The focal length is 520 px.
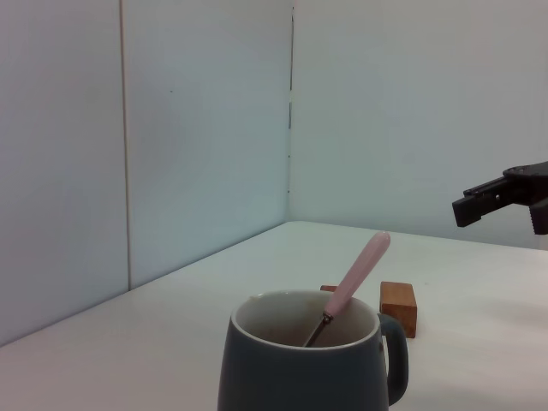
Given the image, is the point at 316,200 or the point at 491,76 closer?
the point at 491,76

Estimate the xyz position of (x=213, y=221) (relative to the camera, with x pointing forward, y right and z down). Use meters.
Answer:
(0.729, -0.076, 0.019)

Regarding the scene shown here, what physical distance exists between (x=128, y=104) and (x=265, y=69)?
0.327 m

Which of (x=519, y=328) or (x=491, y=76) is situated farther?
(x=491, y=76)

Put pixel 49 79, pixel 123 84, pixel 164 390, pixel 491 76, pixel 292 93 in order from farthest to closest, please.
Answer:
pixel 292 93, pixel 491 76, pixel 123 84, pixel 49 79, pixel 164 390

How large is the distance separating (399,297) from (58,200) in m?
0.332

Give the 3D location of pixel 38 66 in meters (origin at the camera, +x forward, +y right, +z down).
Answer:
(0.452, -0.197, -0.121)

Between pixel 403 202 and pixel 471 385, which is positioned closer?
pixel 471 385

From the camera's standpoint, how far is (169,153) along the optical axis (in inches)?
24.57

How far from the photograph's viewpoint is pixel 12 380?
0.395 m

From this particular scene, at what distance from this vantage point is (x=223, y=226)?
755mm

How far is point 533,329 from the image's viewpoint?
1.616 feet

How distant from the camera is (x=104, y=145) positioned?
528mm

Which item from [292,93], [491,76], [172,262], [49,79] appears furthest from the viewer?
[292,93]

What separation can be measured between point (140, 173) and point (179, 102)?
0.359 feet

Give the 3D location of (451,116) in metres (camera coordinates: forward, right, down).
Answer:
(0.830, 0.290, -0.145)

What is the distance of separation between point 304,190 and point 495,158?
0.322m

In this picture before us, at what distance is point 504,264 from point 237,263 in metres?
0.356

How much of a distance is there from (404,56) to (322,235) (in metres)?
0.318

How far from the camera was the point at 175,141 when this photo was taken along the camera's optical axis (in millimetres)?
634

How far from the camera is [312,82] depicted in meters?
0.920

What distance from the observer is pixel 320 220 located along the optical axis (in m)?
0.952

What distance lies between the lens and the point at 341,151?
3.008 feet
